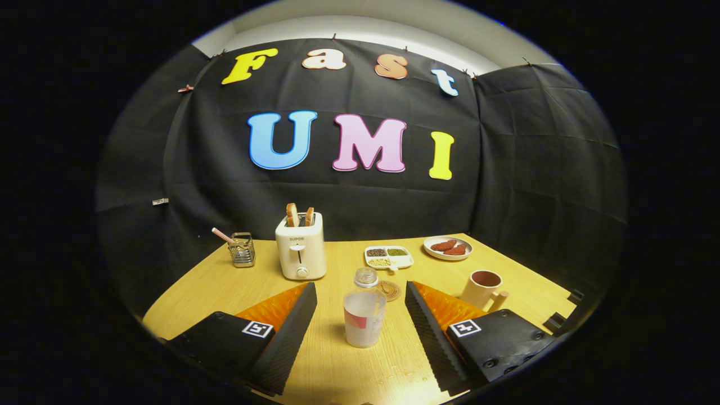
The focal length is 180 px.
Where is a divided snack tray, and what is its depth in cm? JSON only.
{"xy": [388, 257], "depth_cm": 60.3}
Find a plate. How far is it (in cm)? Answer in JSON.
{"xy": [448, 258], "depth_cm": 58.4}
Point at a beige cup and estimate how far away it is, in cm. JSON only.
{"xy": [484, 289], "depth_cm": 27.5}
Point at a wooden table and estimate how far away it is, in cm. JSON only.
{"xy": [225, 287], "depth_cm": 34.8}
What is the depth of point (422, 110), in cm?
83.2
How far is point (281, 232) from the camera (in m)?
0.42
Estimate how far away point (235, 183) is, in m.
0.65
